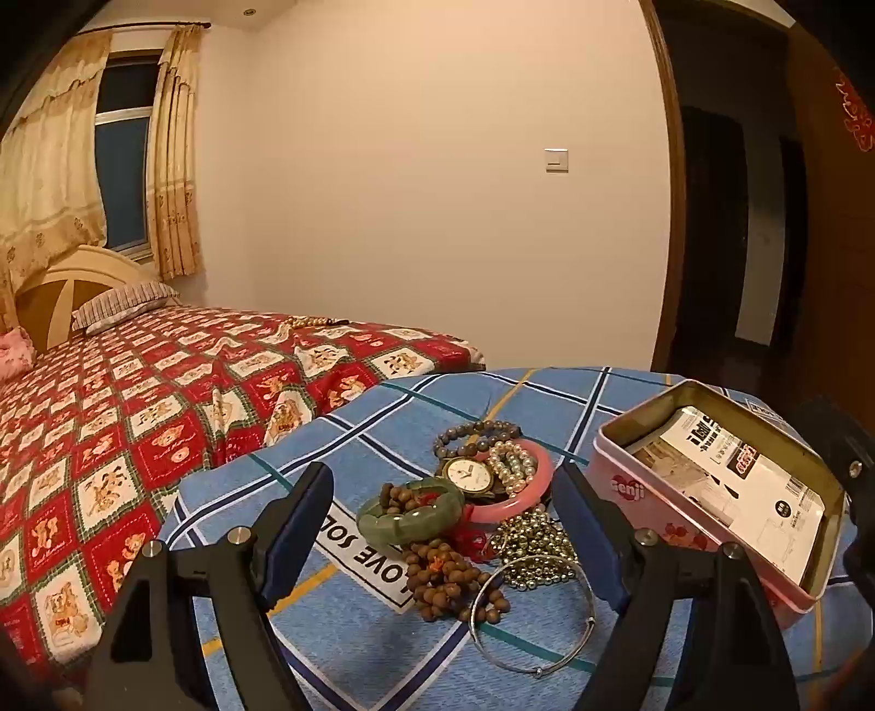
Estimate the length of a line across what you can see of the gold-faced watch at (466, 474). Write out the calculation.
Actual size ≈ 3.4 cm
Opposite edges: (444, 468), (492, 483)
Size in the image = sqrt((492 - 444)^2 + (483 - 468)^2) = 50 px
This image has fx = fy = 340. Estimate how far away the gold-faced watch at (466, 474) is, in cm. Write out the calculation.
Distance = focal length * actual size / size in the image = 340 * 3.4 / 50 = 23.1 cm
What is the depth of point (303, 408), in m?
0.340
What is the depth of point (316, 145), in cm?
137.4
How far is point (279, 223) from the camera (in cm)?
169.2
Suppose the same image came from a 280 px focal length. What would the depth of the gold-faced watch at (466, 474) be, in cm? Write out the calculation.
Distance = focal length * actual size / size in the image = 280 * 3.4 / 50 = 19.0 cm
